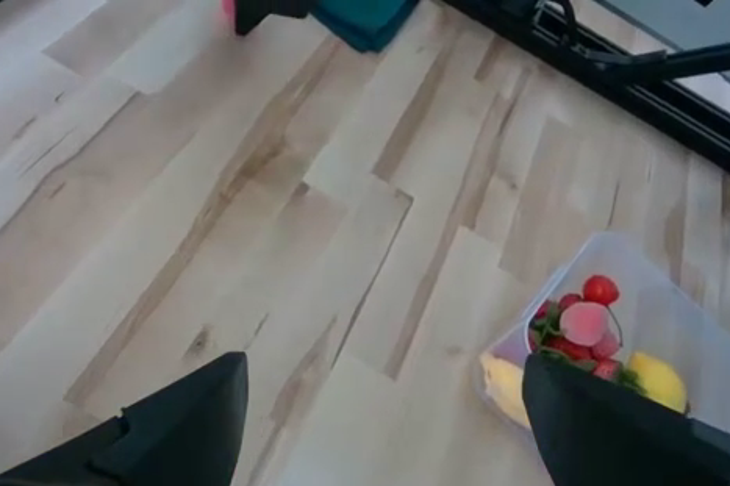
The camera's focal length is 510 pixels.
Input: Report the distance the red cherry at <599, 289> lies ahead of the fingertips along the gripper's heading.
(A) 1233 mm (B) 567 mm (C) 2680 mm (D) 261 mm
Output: (D)
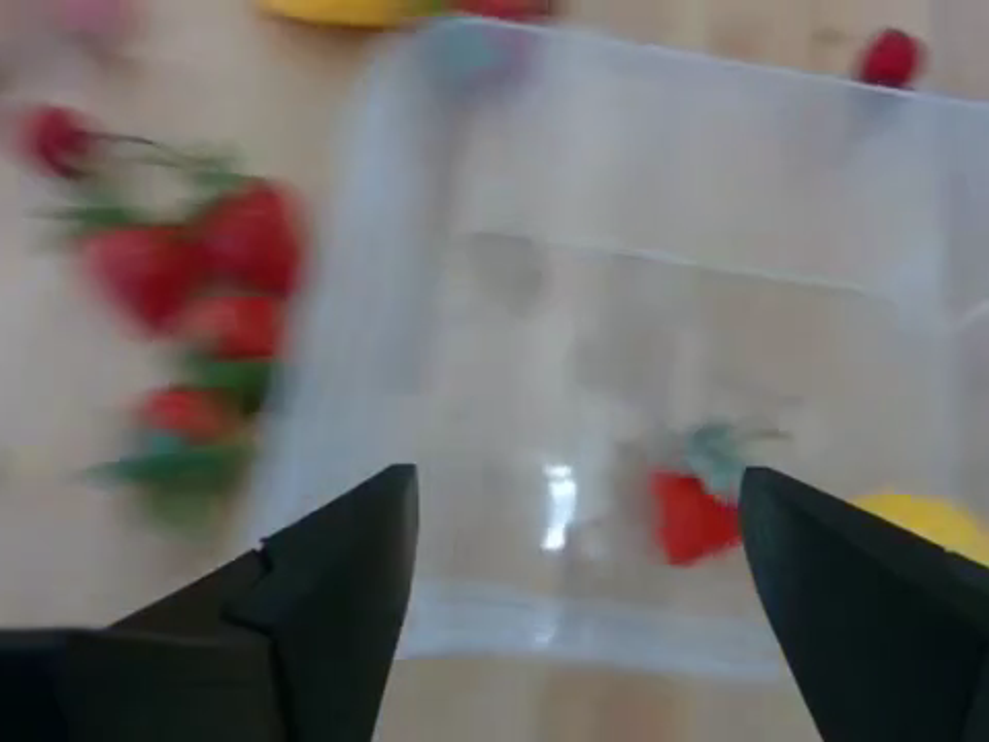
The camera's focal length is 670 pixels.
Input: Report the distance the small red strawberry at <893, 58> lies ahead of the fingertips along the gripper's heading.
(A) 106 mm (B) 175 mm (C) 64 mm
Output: (B)
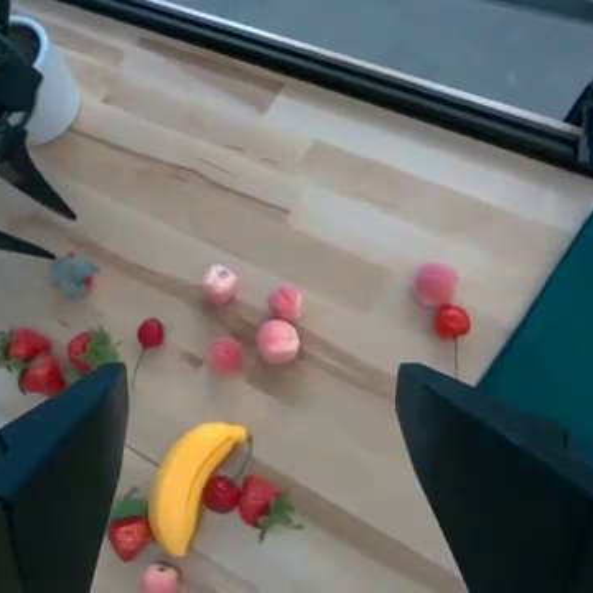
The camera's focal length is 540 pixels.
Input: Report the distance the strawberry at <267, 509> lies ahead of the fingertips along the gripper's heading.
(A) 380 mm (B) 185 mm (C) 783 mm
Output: (B)
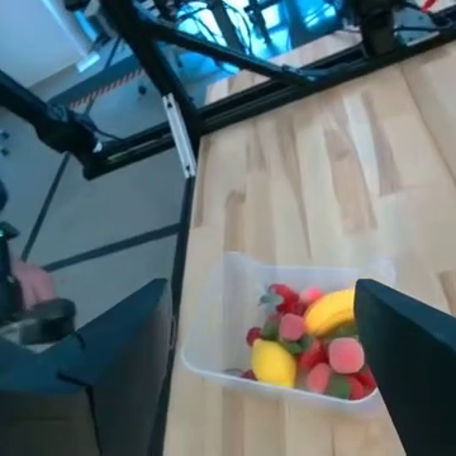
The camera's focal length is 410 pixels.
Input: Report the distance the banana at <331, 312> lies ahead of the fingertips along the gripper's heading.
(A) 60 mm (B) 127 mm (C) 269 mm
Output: (C)
